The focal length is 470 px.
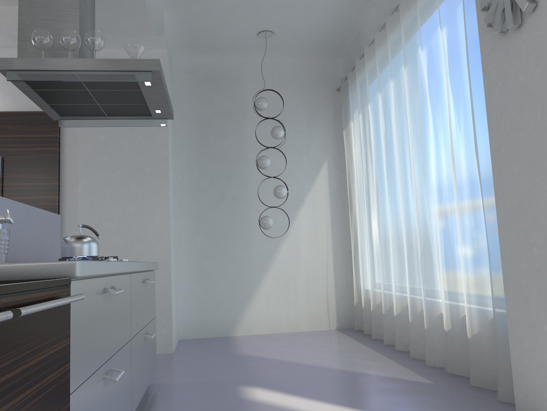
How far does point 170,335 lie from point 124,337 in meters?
2.53

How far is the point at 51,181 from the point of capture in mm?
4771

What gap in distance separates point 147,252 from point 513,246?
347cm

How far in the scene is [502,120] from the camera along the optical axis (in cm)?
263

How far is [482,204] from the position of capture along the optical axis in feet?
10.1

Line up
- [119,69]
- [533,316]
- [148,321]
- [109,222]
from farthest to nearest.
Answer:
[109,222] → [148,321] → [119,69] → [533,316]

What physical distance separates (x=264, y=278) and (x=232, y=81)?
2.54m

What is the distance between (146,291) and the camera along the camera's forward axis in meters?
3.17

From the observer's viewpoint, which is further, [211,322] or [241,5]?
[211,322]

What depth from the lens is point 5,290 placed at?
1.04 metres

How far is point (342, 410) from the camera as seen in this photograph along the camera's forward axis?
2748 mm

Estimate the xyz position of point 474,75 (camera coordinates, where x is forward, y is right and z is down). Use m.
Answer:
(2.98, 1.27, -0.82)

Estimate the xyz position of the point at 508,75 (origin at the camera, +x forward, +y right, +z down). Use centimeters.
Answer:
(257, 127, -70)

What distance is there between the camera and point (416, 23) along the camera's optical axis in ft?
12.9

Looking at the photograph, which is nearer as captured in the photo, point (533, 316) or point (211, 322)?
point (533, 316)

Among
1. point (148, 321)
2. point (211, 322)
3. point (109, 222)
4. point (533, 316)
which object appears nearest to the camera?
point (533, 316)

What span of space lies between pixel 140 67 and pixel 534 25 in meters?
2.13

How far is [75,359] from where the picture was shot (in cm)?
155

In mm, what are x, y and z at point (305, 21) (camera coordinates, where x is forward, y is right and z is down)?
(5275, 354, -2043)

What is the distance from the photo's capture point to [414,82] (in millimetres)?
3899

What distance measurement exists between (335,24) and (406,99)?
1703 millimetres

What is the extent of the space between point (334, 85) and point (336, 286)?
8.54 feet
